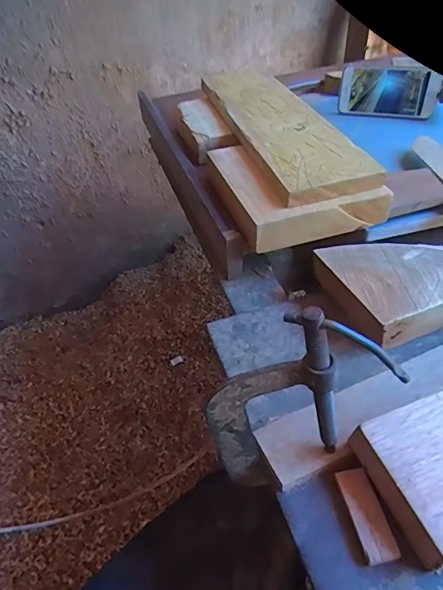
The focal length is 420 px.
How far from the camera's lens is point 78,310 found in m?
1.311

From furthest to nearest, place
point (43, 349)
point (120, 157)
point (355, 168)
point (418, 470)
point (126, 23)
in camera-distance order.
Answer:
point (43, 349), point (120, 157), point (126, 23), point (355, 168), point (418, 470)

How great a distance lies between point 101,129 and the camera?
3.241 ft

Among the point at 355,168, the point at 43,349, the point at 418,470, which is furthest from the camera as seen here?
the point at 43,349

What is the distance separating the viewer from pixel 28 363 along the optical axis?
1.128 meters

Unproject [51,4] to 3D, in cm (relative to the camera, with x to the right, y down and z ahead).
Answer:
(-32.0, -54.8, 78.6)

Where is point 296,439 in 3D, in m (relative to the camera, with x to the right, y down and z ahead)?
(0.057, 0.110, 0.317)

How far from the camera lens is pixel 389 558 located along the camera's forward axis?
260mm

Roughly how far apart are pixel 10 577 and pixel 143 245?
0.852 meters

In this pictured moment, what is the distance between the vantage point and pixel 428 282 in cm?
37.7

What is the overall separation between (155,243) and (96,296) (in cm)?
25.4

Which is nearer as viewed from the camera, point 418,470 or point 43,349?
point 418,470

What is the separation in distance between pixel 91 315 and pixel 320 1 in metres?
1.029

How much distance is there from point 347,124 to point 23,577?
105.9 cm

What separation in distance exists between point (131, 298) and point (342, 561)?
3.442ft

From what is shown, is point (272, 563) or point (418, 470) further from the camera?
point (272, 563)

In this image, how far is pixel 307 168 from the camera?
449 mm

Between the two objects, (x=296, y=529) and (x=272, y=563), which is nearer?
(x=296, y=529)

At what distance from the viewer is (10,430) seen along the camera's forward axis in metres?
1.015

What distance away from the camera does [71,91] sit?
907mm

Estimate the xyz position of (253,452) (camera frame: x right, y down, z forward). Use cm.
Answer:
(2.4, 11.6, 30.7)

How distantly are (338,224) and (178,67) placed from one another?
2.312 feet

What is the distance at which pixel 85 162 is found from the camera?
1.010m
